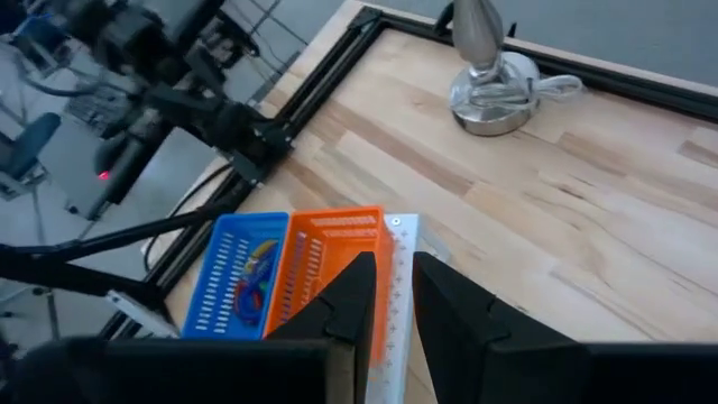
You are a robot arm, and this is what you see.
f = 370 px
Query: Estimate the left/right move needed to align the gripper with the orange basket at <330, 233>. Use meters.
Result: left 0.044m
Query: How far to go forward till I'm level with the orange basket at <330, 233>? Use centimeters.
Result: 27.8cm
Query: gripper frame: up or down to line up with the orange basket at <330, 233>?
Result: down
